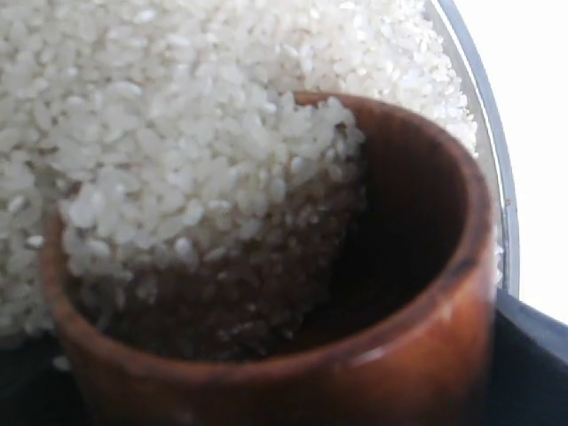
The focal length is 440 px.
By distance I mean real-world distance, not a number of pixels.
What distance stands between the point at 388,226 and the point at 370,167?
0.015m

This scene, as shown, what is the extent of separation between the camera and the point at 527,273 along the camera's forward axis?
199mm

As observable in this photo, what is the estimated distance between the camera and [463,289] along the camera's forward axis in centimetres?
6.1

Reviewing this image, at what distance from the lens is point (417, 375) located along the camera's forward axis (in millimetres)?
61

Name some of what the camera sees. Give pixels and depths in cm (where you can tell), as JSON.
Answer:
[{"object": "rice", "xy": [178, 133]}, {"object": "wooden cup", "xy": [417, 341], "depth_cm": 5.8}]

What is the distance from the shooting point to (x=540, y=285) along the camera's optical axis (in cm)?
20.4

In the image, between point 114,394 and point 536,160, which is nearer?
point 114,394

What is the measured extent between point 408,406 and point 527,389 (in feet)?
0.085

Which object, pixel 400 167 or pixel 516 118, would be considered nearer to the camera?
pixel 400 167

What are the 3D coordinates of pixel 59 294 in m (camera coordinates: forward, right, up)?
(0.067, -0.034, -0.015)

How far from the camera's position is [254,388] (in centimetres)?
5.4

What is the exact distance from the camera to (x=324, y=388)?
0.055 metres

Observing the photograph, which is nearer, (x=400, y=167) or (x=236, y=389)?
(x=236, y=389)

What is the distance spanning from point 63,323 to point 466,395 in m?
0.064

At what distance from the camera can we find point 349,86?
0.110 meters

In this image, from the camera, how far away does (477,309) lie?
0.213 ft

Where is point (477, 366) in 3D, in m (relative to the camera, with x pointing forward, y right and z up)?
(0.072, 0.032, -0.028)
